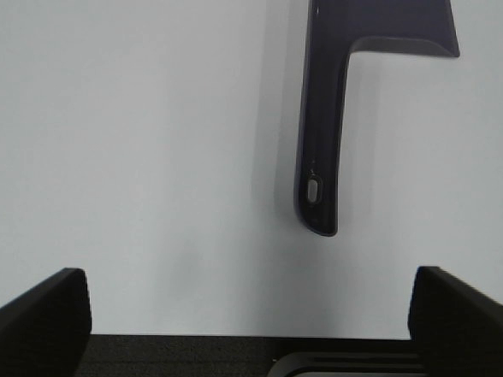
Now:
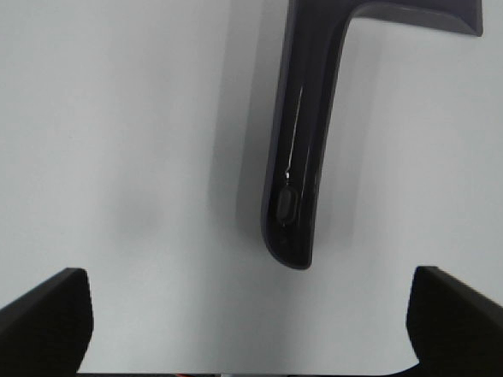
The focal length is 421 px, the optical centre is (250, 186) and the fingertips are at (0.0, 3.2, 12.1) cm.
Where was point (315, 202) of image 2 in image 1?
[336, 187]
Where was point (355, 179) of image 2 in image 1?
[369, 174]
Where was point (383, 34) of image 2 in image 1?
[380, 63]
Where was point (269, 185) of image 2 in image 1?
[298, 177]
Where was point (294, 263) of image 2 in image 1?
[323, 232]
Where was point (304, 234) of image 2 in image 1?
[330, 210]
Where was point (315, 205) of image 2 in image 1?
[336, 189]
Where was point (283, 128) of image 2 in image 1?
[306, 136]
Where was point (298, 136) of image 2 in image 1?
[319, 141]
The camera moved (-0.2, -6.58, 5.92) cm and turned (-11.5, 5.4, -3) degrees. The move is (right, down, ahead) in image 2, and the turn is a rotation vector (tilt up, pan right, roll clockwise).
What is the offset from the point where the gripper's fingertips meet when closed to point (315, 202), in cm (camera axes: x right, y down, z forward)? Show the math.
In image 1: (336, 187)
Lens distortion: small
With the camera's turn undone = (336, 187) rotated by (11.5, -5.4, 3) degrees = (298, 106)
Parallax in y = 106 - 202 = -96 px
Pixels from centre = 106 - 186 = -80 px
Depth = (focal length * move down - pixels from centre * move ahead) / parallax = (421 * (-6.58) - (-80) * 5.92) / (-96) = (-2770.18 - (-473.6)) / (-96) = -2296.58 / (-96) = 23.9 cm
Right of the camera = (x - centre x) * depth / focal length = (315 - 250) * 23.9 / 421 = 3.7 cm
Down from the camera = (y - centre y) * depth / focal length = (202 - 186) * 23.9 / 421 = 0.9 cm
Offset = (right, down, depth) - fingertips = (3.7, 0.9, 23.9) - (0.0, 3.2, 12.1) = (3.7, -2.3, 11.8) cm
Between the fingers? no
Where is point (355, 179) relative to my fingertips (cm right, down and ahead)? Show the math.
In image 1: (369, 174)
Lens distortion: small
With the camera's turn undone = (369, 174) rotated by (11.5, -5.4, 3) degrees = (332, 94)
Parallax in y = 94 - 179 = -85 px
Pixels from centre = 94 - 186 = -92 px
Depth = (focal length * move down - pixels from centre * move ahead) / parallax = (421 * (-6.58) - (-92) * 5.92) / (-85) = (-2770.18 - (-544.64)) / (-85) = -2225.54 / (-85) = 26.2 cm
Right of the camera = (x - centre x) * depth / focal length = (355 - 250) * 26.2 / 421 = 6.5 cm
Down from the camera = (y - centre y) * depth / focal length = (179 - 186) * 26.2 / 421 = -0.4 cm
Offset = (right, down, depth) - fingertips = (6.5, -0.4, 26.2) - (0.0, 3.2, 12.1) = (6.5, -3.6, 14.1) cm
Between the fingers? no
